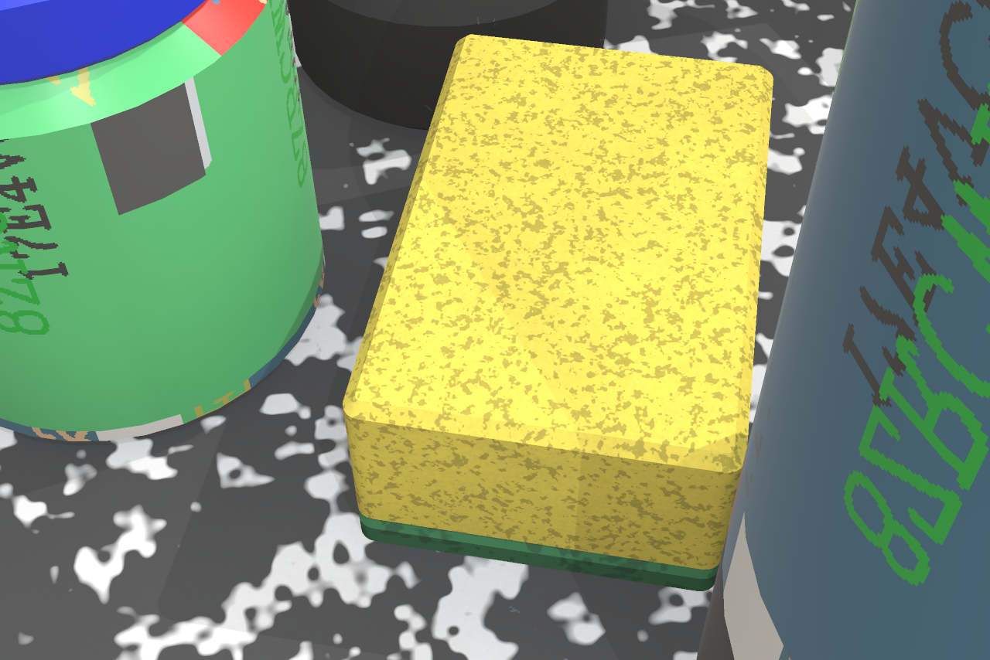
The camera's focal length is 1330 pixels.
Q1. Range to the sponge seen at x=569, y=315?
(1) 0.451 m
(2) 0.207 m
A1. (2)

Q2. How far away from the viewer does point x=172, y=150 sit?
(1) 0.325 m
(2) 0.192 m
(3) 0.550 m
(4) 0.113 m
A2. (2)

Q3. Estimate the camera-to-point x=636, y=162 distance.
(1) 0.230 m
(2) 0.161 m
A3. (1)

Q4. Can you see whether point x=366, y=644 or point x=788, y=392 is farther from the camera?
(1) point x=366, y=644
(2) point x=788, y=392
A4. (1)

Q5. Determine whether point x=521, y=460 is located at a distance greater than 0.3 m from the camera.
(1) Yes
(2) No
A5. (2)

